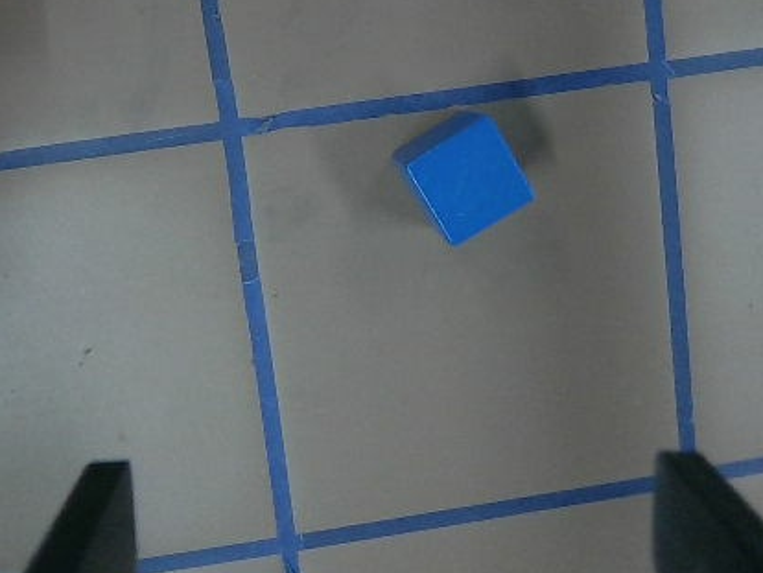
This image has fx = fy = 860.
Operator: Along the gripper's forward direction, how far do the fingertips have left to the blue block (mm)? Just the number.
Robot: 265
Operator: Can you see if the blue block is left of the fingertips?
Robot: No.
